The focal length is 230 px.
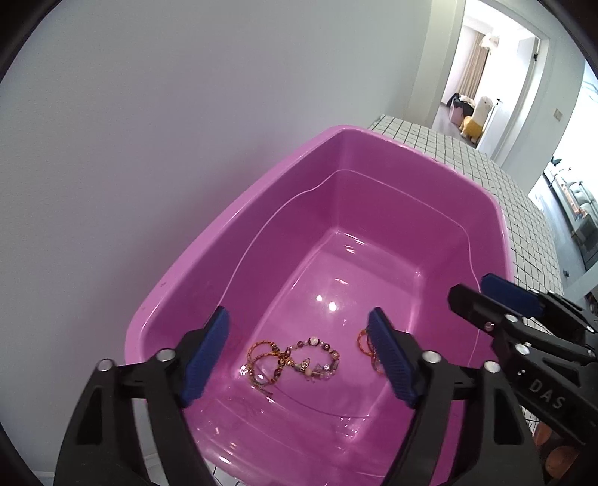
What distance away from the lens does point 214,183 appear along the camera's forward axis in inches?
8.73

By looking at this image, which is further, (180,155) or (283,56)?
(283,56)

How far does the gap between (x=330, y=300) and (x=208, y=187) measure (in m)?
0.225

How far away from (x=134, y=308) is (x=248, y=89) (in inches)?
9.88

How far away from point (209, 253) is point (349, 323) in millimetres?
228

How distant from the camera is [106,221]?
12.6 centimetres

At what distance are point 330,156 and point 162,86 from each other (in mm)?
216

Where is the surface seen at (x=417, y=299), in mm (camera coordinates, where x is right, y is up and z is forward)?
(190, -80, 330)

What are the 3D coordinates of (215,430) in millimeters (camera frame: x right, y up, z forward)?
(-106, -229, 208)

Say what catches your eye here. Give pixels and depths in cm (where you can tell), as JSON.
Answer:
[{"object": "pink plastic tub", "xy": [231, 209], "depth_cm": 17.5}, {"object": "beaded bracelet", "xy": [318, 355]}, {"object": "open doorway", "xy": [482, 74]}, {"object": "thin orange chain", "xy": [262, 355]}]

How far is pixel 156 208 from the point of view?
0.553 ft

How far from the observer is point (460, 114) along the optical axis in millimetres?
2900

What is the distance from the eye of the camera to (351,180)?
32.5cm

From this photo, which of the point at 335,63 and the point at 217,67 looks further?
the point at 335,63

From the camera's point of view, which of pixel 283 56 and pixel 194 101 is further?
pixel 283 56

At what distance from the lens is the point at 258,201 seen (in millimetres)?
188

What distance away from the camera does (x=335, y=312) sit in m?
0.317

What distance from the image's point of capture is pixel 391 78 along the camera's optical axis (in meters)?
0.644
